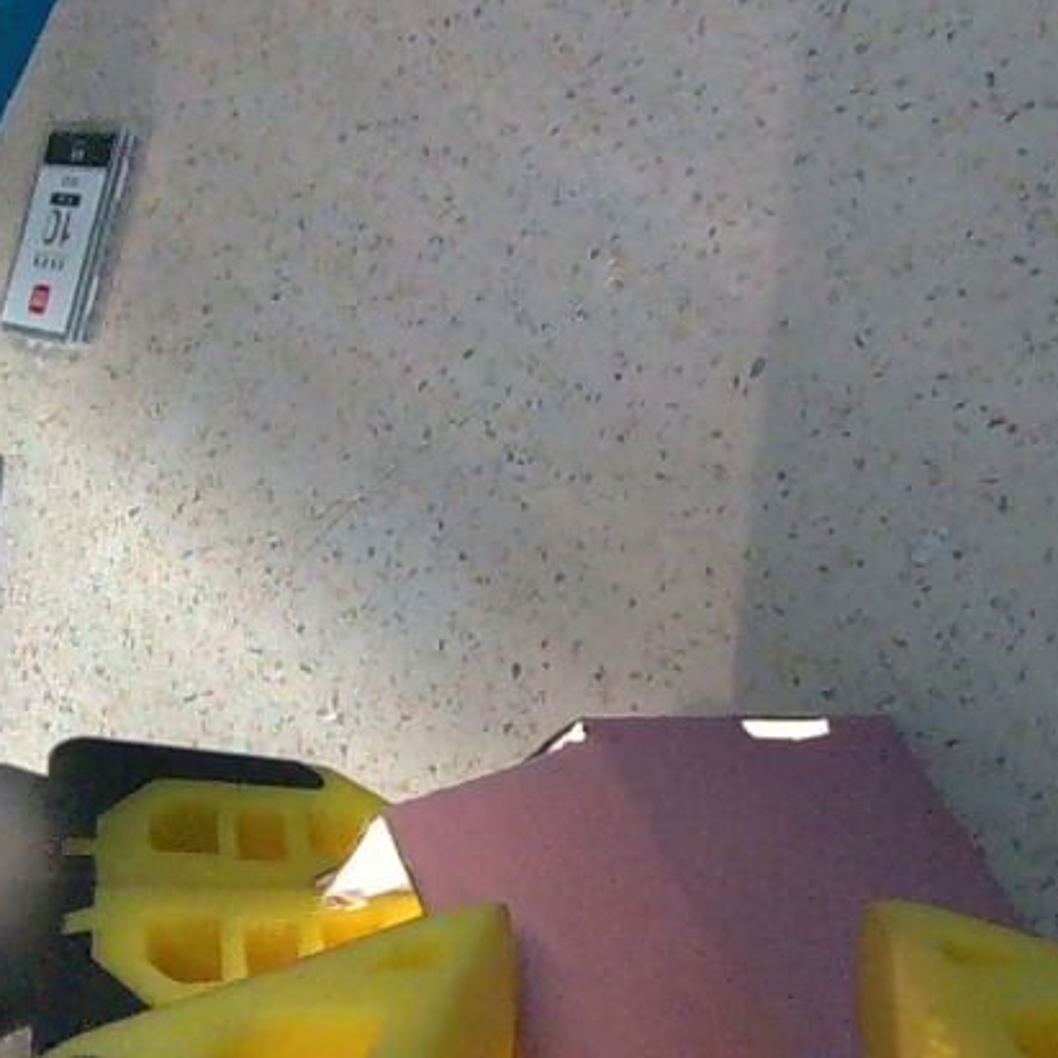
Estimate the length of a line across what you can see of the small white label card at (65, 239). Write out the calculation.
Real size ≈ 8.6 cm
Endpoints: (41, 338), (94, 126)
Apparent size = sqrt((94 - 41)^2 + (338 - 126)^2) = 219 px
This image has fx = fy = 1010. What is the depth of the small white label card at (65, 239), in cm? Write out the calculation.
Distance from the camera = focal length * real size / apparent size = 1010 * 8.6 / 219 = 39.7 cm
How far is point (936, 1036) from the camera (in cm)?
6.7
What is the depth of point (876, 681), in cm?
23.4
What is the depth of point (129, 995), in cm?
11.9
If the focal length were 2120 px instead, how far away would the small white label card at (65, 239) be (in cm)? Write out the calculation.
Distance from the camera = focal length * real size / apparent size = 2120 * 8.6 / 219 = 83.3 cm
